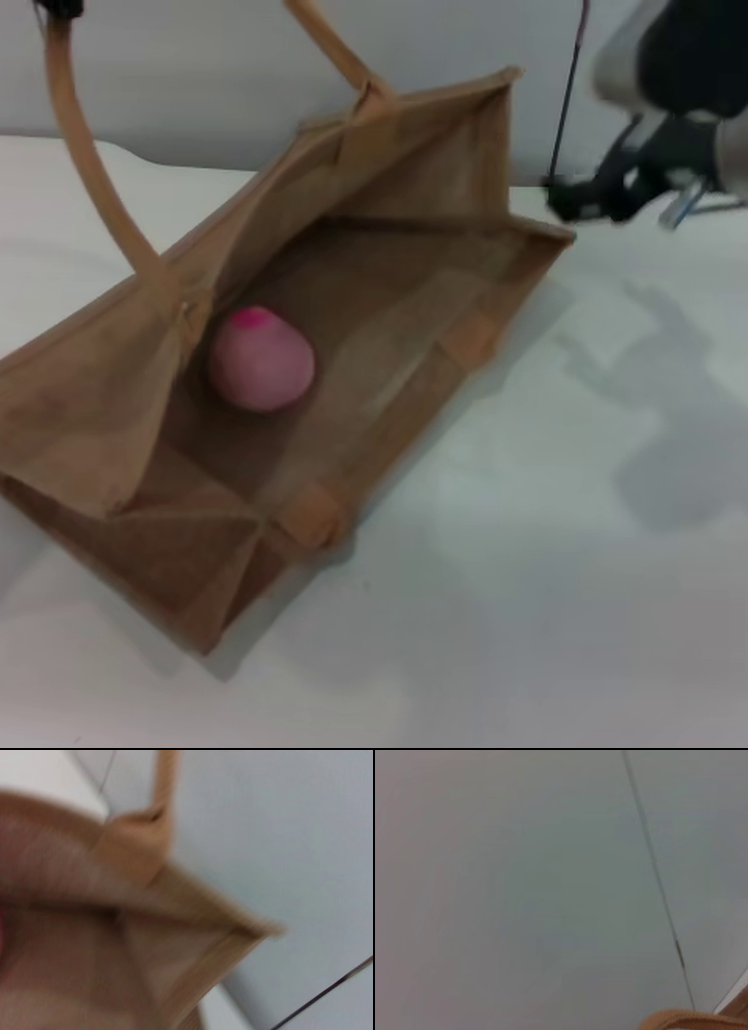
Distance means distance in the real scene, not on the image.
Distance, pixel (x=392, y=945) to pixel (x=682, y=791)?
roughly 0.395 meters
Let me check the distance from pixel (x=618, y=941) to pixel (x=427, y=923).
roughly 0.227 meters
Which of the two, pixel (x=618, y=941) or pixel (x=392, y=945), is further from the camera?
pixel (x=618, y=941)
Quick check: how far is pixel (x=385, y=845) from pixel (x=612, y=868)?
roughly 0.238 meters
